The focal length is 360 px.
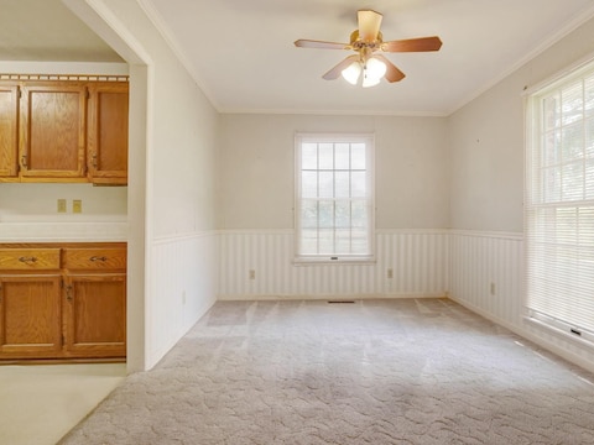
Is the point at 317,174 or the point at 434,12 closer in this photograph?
the point at 434,12

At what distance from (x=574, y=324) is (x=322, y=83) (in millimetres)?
3252

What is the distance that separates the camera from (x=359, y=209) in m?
4.99

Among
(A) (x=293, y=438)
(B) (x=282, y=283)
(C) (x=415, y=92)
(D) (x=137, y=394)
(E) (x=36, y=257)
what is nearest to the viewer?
(A) (x=293, y=438)

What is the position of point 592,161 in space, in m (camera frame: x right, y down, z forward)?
(2.17, -0.45, 2.50)

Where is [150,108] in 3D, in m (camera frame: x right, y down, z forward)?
(-1.05, -0.83, 2.63)

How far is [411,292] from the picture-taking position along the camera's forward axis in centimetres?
495

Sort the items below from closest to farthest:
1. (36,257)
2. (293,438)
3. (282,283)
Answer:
(293,438) → (36,257) → (282,283)

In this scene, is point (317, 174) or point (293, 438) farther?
point (317, 174)

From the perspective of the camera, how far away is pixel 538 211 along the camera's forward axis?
3089 mm

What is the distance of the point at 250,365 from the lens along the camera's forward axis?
8.89ft

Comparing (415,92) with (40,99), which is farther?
(415,92)

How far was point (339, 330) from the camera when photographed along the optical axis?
351 cm

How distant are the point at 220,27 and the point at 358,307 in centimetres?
337

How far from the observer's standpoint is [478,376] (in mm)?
2419

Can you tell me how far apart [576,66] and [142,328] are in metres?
3.73

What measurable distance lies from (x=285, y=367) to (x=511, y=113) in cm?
322

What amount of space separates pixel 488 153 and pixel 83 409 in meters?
4.27

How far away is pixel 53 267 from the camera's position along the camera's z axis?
110 inches

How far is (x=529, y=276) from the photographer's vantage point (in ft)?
10.5

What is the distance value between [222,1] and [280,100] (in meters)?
2.05

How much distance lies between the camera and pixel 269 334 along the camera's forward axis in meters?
3.44

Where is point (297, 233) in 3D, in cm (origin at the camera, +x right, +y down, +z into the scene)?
(2, 15, 496)
